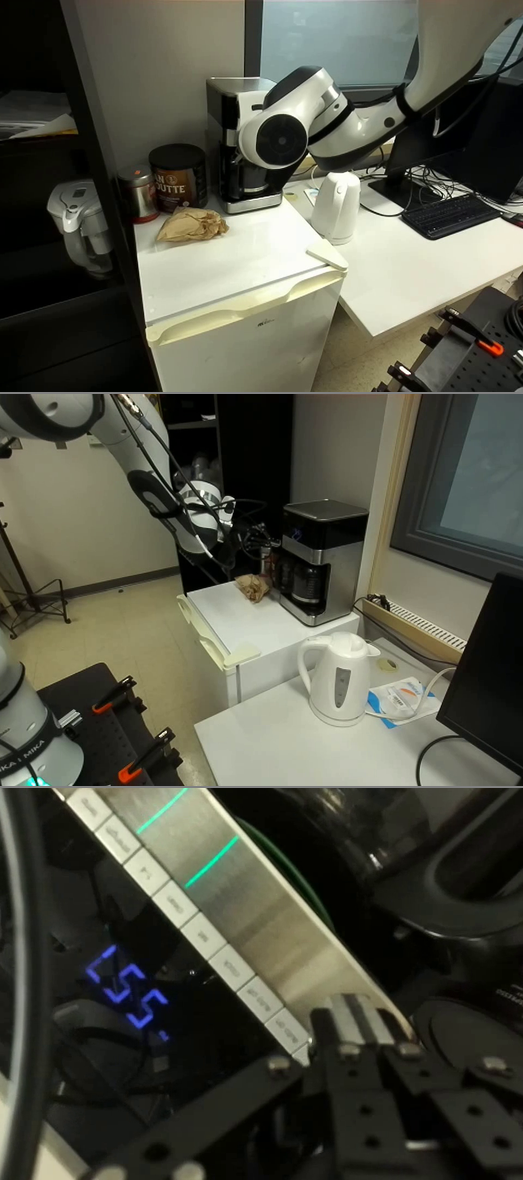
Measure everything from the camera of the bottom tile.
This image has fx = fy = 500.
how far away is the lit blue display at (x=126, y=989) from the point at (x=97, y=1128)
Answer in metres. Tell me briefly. Somewhere around 0.052 m.
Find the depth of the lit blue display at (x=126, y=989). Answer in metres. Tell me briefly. Depth: 0.186 m.
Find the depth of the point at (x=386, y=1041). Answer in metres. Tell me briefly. About 0.138 m from the camera.
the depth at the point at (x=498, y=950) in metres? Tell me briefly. The camera is 0.190 m from the point at (x=498, y=950).
